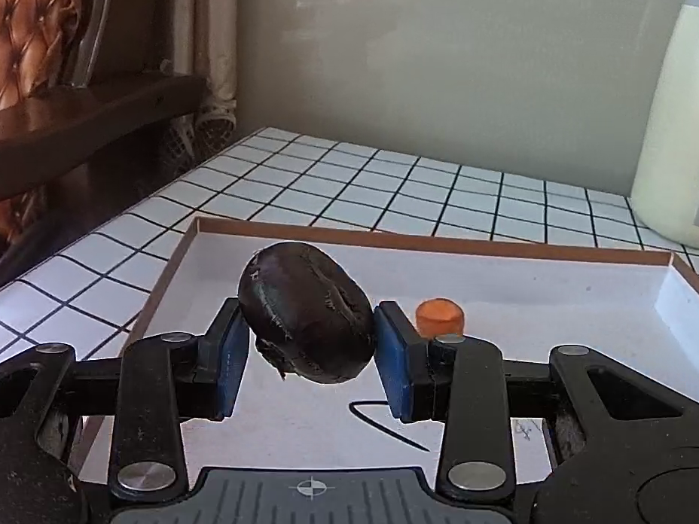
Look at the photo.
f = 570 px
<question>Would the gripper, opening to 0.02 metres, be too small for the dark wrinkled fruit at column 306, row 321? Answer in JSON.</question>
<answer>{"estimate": true}</answer>
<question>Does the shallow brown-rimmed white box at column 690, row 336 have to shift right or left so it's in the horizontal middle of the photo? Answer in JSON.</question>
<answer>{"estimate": "left"}</answer>
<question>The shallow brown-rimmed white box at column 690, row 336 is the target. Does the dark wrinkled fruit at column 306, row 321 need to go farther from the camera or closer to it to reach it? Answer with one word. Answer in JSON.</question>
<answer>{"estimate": "farther"}</answer>
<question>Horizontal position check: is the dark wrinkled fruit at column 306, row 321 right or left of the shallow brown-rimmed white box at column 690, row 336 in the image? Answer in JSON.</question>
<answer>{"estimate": "left"}</answer>
